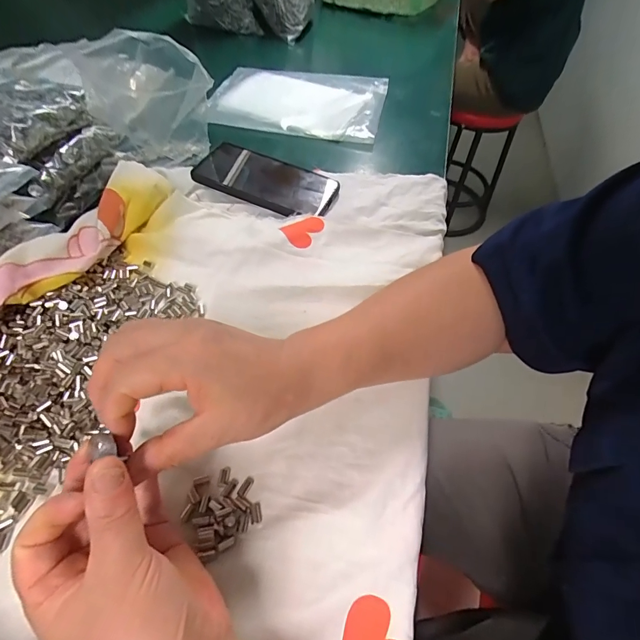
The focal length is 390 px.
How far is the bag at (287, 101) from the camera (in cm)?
58.4
